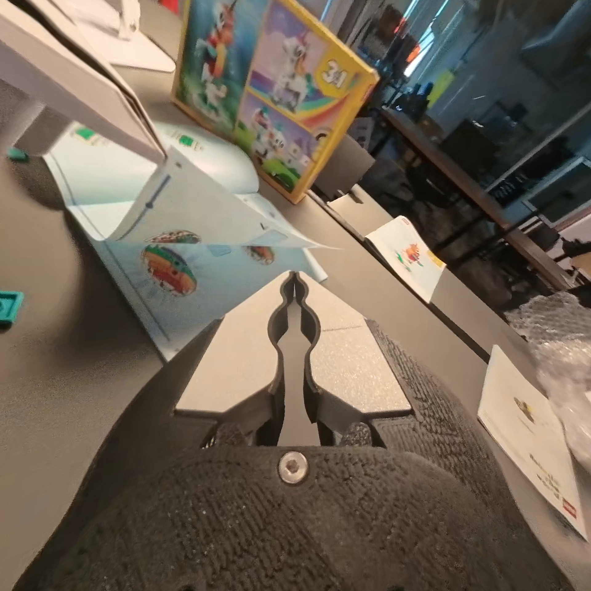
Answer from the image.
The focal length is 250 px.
Out of the spot at pixel <131, 228> and the spot at pixel <275, 396>, closest to the camera is the spot at pixel <275, 396>.
Out of the spot at pixel <484, 107> and the spot at pixel <23, 277>, closest to the camera is the spot at pixel <23, 277>.
Out of the spot at pixel <571, 209> and the spot at pixel <477, 218>, closest to the camera is the spot at pixel <571, 209>.
Measured from the camera, the spot at pixel <12, 353> is 113mm away.
In the real scene, the spot at pixel <12, 353> and the spot at pixel <477, 218> are separated by 2659mm, point to point.
